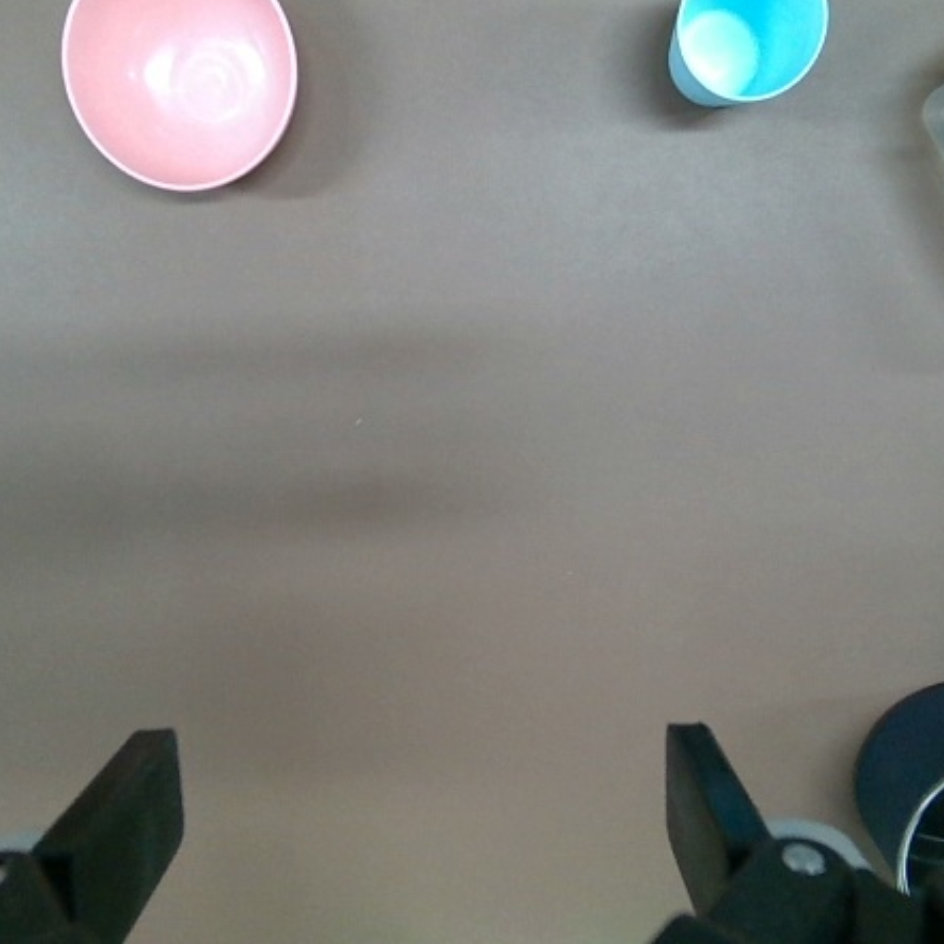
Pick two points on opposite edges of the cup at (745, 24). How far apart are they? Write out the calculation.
Actual span: about 8.8 cm
Opposite edges: (675, 24), (827, 24)
Apparent span = 827 - 675 = 152 px
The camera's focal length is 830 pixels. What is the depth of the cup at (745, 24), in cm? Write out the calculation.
Depth = focal length * actual span / apparent span = 830 * 8.8 / 152 = 48.1 cm
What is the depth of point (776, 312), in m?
0.53
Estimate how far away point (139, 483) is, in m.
0.58
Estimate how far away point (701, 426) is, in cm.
55.1
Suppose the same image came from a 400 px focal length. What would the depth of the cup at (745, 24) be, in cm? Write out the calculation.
Depth = focal length * actual span / apparent span = 400 * 8.8 / 152 = 23.2 cm
